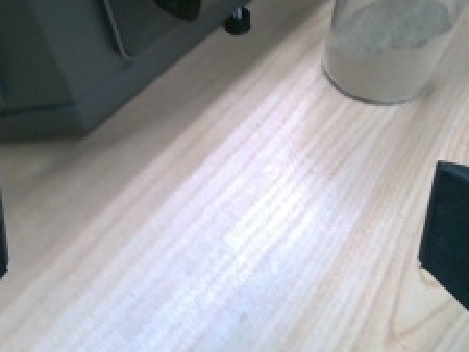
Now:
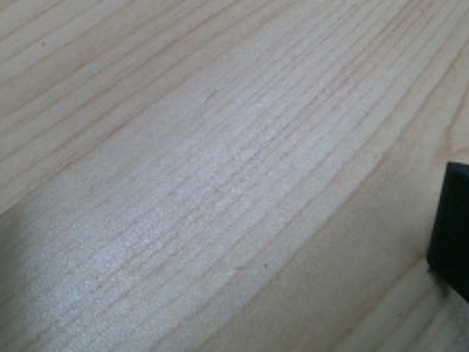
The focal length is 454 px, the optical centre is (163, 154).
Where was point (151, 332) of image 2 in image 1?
out of view
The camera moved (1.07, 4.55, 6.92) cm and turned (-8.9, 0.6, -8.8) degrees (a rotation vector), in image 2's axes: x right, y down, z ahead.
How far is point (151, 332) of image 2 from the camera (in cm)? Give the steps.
Same point in image 1: out of view, so can't triangulate
Depth ≈ 10.1 cm
